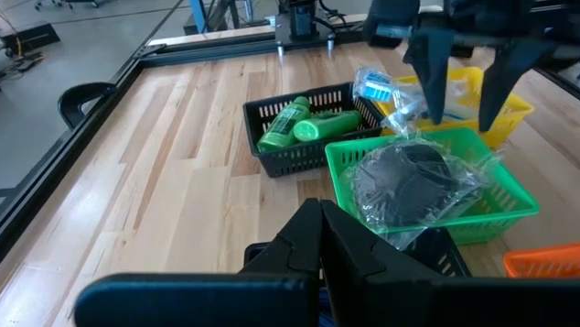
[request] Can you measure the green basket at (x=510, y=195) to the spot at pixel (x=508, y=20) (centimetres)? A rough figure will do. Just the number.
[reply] 15
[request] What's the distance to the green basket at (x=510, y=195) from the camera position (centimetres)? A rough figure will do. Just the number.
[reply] 25
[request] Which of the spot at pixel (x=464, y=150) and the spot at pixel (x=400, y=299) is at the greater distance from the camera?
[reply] spot at pixel (x=464, y=150)
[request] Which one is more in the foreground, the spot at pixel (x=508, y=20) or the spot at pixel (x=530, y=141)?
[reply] spot at pixel (x=508, y=20)
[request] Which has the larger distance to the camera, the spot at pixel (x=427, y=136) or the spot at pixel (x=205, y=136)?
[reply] spot at pixel (x=205, y=136)
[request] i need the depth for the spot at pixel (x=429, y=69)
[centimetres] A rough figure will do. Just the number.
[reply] 26
